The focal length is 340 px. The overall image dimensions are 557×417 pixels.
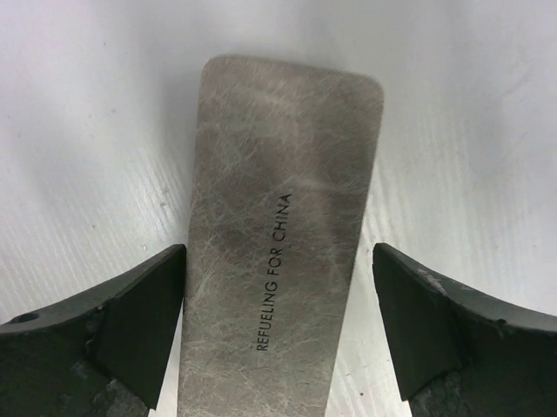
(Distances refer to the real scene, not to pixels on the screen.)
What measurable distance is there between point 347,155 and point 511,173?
9.5 centimetres

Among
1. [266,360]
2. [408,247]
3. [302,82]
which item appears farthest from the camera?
[408,247]

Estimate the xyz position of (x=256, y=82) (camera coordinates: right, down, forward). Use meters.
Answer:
(-0.010, -0.044, 0.118)

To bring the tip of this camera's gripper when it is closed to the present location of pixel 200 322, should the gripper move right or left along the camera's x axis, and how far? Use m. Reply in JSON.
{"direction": "left", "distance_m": 0.031}

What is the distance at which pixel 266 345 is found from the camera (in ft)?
0.45

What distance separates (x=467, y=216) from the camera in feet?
0.55

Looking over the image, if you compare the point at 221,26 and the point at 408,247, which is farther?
the point at 408,247

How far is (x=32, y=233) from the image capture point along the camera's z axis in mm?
157

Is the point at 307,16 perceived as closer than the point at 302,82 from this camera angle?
No

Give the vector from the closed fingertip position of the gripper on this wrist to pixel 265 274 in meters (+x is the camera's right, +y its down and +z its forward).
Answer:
(-0.005, 0.007, -0.017)

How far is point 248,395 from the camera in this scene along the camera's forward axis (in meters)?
0.14

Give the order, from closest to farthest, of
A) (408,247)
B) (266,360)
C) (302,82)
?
(302,82)
(266,360)
(408,247)

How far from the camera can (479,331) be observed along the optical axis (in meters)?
0.07

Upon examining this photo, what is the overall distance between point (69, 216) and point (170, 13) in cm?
10.1

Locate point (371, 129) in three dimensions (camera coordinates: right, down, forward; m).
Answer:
(0.032, -0.029, 0.124)

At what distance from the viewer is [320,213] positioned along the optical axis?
0.422 feet

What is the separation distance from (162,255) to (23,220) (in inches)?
3.25

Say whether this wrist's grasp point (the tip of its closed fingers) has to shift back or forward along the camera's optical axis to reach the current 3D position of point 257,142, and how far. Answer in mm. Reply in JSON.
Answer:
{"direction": "back", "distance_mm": 27}

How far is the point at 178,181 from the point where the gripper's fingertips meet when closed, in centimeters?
5.6

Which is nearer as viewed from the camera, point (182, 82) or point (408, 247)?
point (182, 82)

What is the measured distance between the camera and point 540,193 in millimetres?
166

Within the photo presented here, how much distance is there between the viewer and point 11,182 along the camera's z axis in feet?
0.50

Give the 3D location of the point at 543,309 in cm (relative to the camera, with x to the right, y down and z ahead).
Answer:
(14.1, 5.5, 18.2)

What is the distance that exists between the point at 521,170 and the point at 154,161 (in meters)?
0.17

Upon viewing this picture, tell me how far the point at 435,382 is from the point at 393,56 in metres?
0.13

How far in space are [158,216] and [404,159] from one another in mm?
118

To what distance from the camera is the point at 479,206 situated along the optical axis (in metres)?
0.17
